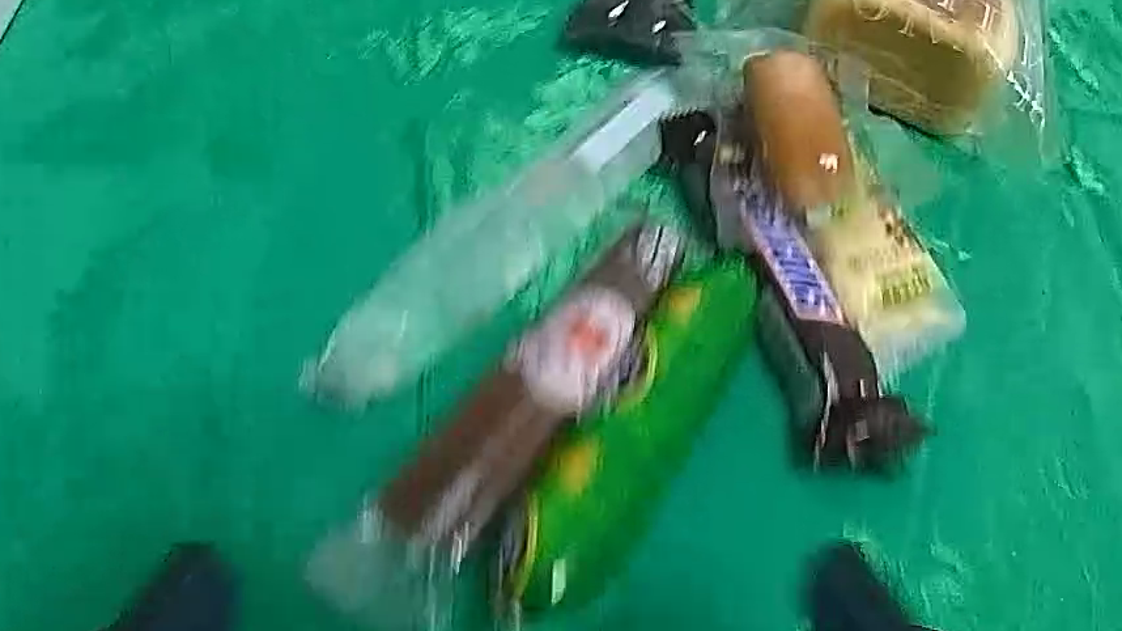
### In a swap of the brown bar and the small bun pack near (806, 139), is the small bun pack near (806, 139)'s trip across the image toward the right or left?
left

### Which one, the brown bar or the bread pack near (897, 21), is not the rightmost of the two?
the brown bar

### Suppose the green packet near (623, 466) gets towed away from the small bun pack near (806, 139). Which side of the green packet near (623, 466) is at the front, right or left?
left

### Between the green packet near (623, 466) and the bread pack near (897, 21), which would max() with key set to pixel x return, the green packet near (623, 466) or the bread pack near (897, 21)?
the bread pack

